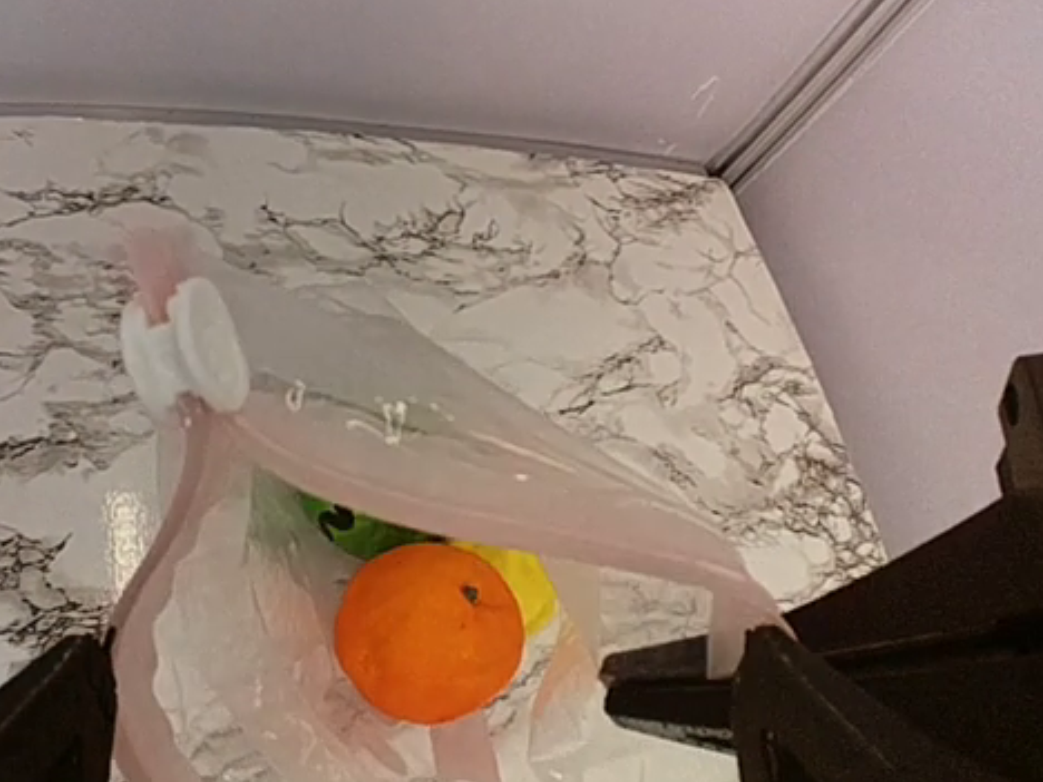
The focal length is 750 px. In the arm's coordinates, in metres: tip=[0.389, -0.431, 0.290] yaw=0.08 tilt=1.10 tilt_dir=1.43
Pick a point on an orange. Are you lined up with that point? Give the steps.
Orange: at (429, 618)
Where the gripper would land if lowered vertically: (195, 729)
Gap right in the picture ≈ 0.076 m
Gap up in the picture ≈ 0.046 m
Picture right, in the arm's axes = (cos(yaw), sin(yaw)) = (cos(0.08), sin(0.08)) = (0.997, 0.080)
Picture up, in the arm's axes = (-sin(yaw), cos(yaw)) = (-0.080, 0.997)
Move = gap right * picture right + gap up * picture up = 0.076 * (0.997, 0.080) + 0.046 * (-0.080, 0.997) = (0.072, 0.052) m
New position = tip + move = (0.389, -0.431) + (0.072, 0.052) = (0.461, -0.379) m
Length of the move = sqrt(0.072^2 + 0.052^2) = 0.089 m
Lined up (within 0.02 m)? 0.089 >= 0.02, so no
